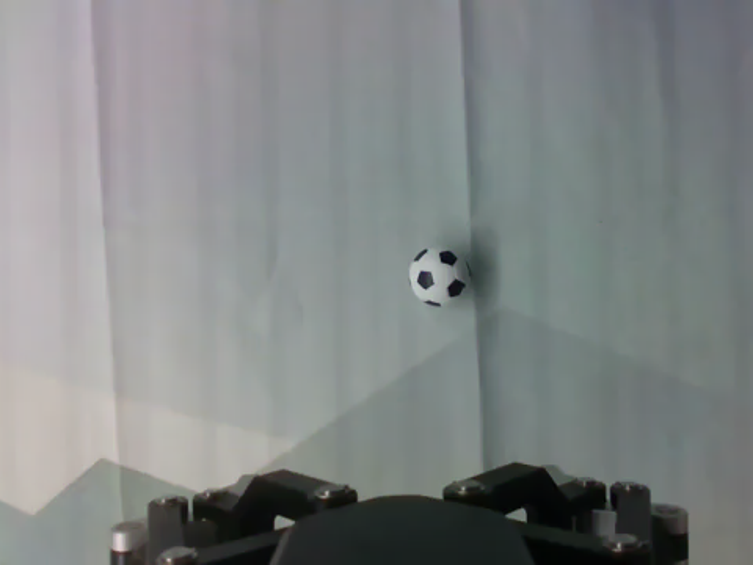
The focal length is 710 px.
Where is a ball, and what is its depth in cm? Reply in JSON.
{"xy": [441, 269], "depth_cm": 39.5}
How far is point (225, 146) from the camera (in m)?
0.42
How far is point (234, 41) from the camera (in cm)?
41.8
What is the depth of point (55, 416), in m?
0.42
